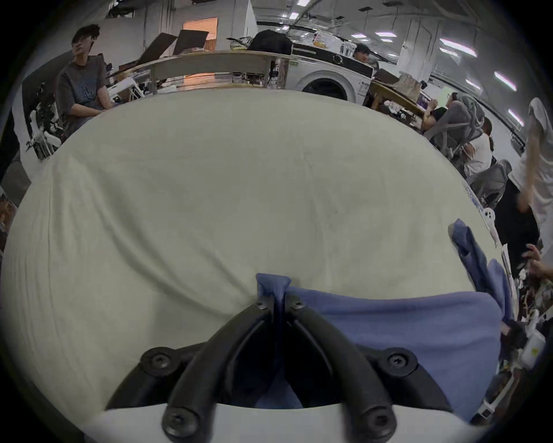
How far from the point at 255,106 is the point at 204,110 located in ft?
0.41

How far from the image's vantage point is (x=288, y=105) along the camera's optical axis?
394 millimetres

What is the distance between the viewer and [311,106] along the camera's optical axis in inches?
16.73

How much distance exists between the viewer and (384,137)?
1.244 feet

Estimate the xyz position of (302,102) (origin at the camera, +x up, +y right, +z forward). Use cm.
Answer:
(38.9, 8.4, 44.1)

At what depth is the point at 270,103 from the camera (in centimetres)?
38.6

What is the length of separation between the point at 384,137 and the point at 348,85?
32.94 inches

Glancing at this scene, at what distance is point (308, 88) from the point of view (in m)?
0.86

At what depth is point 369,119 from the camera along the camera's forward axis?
48.3 centimetres

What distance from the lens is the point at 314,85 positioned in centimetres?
83.8

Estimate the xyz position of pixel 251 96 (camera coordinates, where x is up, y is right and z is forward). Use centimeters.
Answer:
(41.0, -8.3, 43.2)

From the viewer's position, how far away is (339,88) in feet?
2.76

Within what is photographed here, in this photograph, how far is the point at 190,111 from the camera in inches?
11.99

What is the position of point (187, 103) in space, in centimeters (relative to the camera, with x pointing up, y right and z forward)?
(35.9, -26.9, 36.2)
